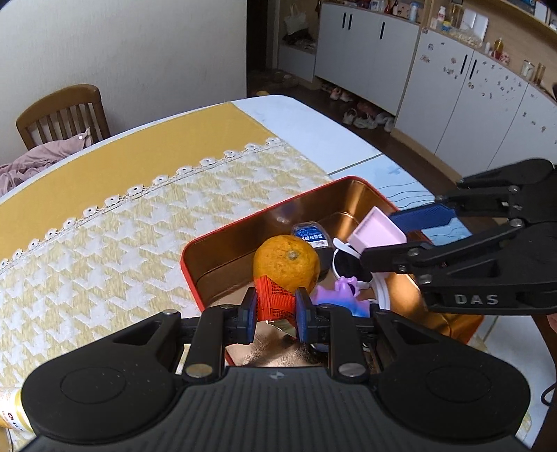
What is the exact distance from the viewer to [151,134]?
391 millimetres

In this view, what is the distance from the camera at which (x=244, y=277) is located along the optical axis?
23.4cm

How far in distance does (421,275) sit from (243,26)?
1275 mm

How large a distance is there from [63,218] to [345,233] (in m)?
0.366

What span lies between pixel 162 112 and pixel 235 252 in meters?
1.079

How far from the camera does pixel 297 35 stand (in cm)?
226.3

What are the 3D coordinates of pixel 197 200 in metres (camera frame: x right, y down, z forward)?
(-0.094, -0.038, 0.300)

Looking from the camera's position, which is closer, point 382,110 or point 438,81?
point 438,81

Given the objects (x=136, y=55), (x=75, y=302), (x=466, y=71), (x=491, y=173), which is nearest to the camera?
(x=491, y=173)

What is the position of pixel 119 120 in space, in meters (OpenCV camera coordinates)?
(-0.680, -0.482, 0.906)

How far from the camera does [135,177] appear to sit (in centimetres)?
32.0

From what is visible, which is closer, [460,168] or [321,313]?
[321,313]

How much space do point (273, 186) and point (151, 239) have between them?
0.519ft

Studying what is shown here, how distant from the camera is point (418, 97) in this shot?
150.4 cm

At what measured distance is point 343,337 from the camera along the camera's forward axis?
76mm

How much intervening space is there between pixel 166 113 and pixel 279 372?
1.235 m

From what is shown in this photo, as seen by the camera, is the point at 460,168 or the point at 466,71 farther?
the point at 460,168

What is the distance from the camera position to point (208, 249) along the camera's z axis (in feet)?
0.658

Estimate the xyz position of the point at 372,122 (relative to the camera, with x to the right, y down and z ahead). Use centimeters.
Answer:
(78.2, -89.7, 190.5)

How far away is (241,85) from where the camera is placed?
1156mm

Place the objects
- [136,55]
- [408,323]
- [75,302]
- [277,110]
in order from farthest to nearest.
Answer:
[136,55] → [277,110] → [75,302] → [408,323]

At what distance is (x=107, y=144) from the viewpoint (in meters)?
0.374

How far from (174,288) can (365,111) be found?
229.2 cm
